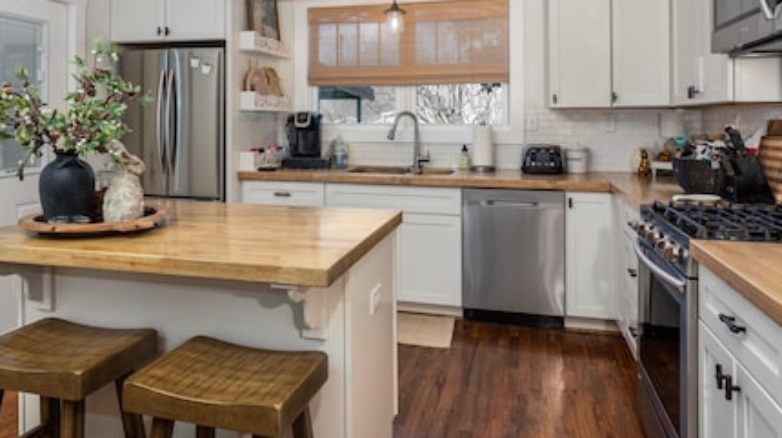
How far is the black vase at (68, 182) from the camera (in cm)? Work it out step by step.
Endpoints: (68, 152), (68, 222)
Actual span ~ 21.6 cm
Apparent span = 222 - 152 = 70 px
Focal length ~ 590 px
Distance = focal length * actual span / apparent span = 590 * 21.6 / 70 = 182.1 cm
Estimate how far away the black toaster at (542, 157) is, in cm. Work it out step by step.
Endpoints: (521, 159), (564, 159)
Actual span ~ 28.0 cm
Apparent span = 564 - 521 = 43 px
Distance = focal length * actual span / apparent span = 590 * 28.0 / 43 = 384.2 cm
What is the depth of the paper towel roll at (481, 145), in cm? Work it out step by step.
Endpoints: (482, 125), (482, 171)
Actual span ~ 31.9 cm
Apparent span = 171 - 125 = 46 px
Distance = focal length * actual span / apparent span = 590 * 31.9 / 46 = 409.2 cm
